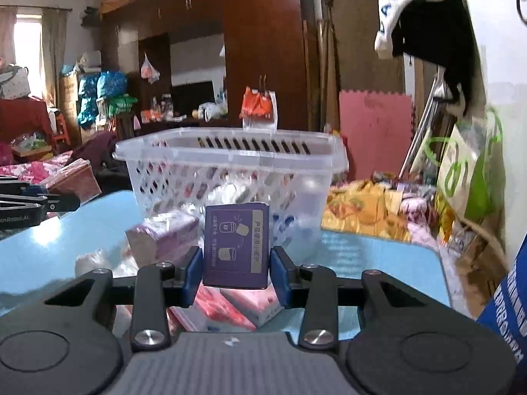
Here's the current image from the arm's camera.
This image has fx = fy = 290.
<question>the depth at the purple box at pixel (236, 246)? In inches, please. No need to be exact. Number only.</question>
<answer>5</answer>
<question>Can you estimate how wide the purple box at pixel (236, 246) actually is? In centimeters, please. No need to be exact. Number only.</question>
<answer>3</answer>
